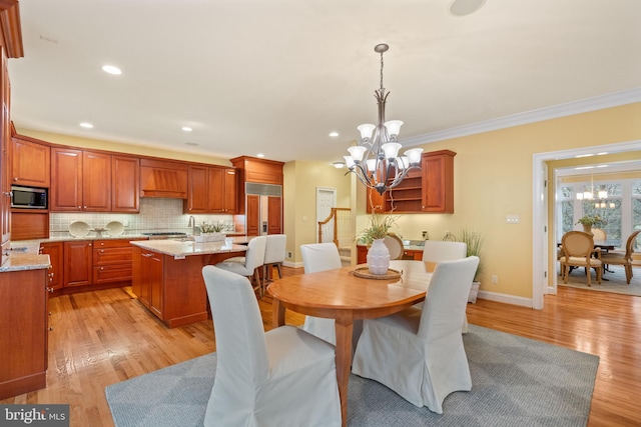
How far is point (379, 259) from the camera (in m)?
2.451
